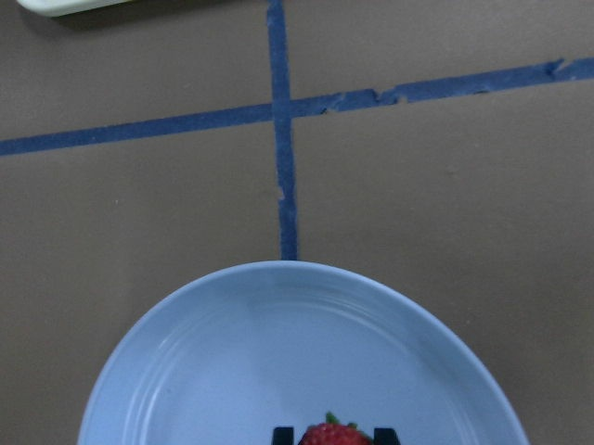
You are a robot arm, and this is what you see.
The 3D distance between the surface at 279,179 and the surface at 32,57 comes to 7.7 inches.
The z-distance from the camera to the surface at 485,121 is 8.5 inches.
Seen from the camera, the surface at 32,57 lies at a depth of 11.3 inches.
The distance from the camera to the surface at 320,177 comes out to 9.1 inches.
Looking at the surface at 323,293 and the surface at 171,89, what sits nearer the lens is the surface at 323,293.
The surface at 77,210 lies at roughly 10.6 inches from the camera.
